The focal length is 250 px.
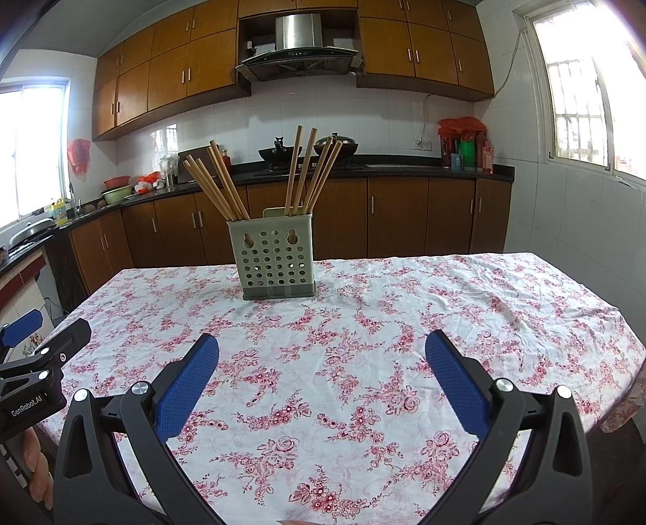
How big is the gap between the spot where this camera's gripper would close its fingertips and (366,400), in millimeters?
144

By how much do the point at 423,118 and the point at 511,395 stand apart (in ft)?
7.276

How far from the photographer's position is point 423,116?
1.706 meters

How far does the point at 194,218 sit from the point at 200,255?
0.875 ft

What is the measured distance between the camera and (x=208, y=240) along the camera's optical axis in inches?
61.08

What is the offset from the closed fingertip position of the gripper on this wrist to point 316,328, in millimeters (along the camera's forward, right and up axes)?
(205, -9, -54)

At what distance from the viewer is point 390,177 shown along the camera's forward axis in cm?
141.0

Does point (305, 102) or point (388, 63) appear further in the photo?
point (305, 102)

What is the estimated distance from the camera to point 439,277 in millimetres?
451

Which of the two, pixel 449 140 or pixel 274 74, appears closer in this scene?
pixel 274 74

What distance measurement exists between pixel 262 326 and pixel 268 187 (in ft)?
4.058

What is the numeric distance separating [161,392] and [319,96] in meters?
2.105

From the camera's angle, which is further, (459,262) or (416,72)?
(416,72)

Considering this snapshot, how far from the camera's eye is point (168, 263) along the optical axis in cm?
161.6

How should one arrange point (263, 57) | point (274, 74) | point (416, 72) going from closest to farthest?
point (263, 57), point (416, 72), point (274, 74)

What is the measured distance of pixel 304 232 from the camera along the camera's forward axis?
1.203 feet

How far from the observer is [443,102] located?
5.387 ft

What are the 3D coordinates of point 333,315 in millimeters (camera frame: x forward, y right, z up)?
(362, 16, -78)

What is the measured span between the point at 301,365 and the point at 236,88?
6.143 ft

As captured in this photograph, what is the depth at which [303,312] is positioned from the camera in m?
0.372

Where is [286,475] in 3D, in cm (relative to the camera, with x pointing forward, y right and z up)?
(14.8, -3.0, -17.5)

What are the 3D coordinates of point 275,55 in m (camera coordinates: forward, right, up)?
(1.182, -0.308, 1.338)

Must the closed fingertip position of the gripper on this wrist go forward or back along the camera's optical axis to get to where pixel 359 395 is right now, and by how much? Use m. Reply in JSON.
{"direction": "forward", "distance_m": 0.098}

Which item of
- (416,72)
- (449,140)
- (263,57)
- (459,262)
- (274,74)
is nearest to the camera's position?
(459,262)

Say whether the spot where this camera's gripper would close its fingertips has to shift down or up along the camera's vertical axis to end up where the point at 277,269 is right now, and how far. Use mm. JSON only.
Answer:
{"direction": "up", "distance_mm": 26}

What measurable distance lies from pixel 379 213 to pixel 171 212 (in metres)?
1.386

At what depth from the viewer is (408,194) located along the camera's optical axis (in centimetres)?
144.8
